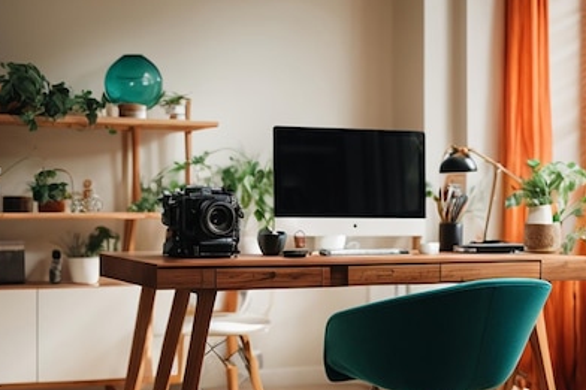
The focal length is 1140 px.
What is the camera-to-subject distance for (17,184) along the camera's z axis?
5374 millimetres

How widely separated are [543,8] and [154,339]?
94.9 inches

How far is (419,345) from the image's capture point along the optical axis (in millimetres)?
3292

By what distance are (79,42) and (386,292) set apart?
1.97 metres

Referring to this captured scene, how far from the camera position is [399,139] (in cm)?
454

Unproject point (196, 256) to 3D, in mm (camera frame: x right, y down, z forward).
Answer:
(-320, 204, 3806)

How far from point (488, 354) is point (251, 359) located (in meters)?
1.65

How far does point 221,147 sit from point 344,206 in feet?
4.74

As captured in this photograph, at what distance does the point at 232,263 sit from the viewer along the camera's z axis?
144 inches

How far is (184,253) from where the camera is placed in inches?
151

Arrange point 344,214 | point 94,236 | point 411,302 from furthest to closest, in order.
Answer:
point 94,236 > point 344,214 > point 411,302

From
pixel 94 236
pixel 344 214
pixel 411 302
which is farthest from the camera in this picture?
pixel 94 236

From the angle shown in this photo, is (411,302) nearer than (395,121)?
Yes

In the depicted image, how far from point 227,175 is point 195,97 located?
1.54 ft

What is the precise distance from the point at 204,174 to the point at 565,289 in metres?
1.84

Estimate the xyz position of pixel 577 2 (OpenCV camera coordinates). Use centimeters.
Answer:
(139, -94, 555)

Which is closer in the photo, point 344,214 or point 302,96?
point 344,214

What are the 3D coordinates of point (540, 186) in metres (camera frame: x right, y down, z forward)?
(1.03, -0.04, 4.71)

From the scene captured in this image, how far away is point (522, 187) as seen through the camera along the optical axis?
476 centimetres

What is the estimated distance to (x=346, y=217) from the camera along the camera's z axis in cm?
442

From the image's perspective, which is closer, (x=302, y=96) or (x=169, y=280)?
(x=169, y=280)

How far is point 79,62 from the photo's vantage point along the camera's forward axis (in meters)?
5.47

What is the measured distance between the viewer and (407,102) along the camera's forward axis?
587cm
